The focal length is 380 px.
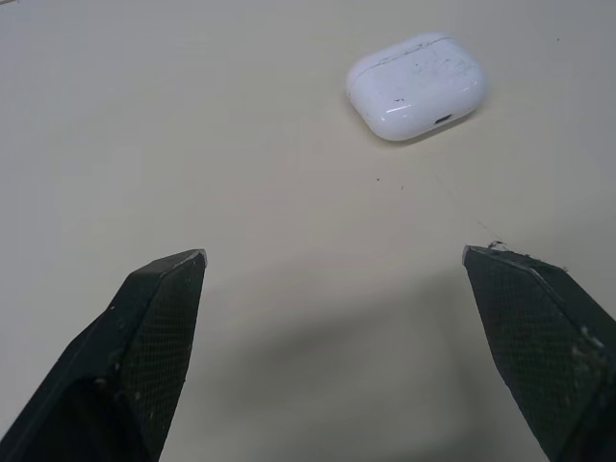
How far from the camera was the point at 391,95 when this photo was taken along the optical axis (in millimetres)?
136

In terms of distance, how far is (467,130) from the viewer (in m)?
0.15

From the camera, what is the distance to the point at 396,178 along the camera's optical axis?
0.14m

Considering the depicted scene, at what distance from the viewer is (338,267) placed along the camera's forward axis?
0.12 meters

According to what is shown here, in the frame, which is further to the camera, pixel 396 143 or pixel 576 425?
pixel 396 143

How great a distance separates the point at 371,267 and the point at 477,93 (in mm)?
76

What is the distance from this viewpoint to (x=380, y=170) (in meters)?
0.14

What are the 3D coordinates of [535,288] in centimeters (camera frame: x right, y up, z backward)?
(4.2, -1.1, -7.0)

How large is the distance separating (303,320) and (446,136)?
0.299 feet

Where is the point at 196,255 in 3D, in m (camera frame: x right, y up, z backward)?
(-0.029, -0.006, -0.096)

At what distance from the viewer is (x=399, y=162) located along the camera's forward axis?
0.477ft

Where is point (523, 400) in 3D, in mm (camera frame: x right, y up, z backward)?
(42, -33, -73)

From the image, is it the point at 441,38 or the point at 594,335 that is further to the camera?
the point at 441,38

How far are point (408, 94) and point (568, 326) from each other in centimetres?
9.9

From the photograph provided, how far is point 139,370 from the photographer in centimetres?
6.2

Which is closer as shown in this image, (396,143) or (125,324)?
(125,324)

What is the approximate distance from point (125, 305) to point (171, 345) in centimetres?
1.4

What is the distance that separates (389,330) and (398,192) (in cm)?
5.3

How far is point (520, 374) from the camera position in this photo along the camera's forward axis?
7.4cm

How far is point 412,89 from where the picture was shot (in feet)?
0.45
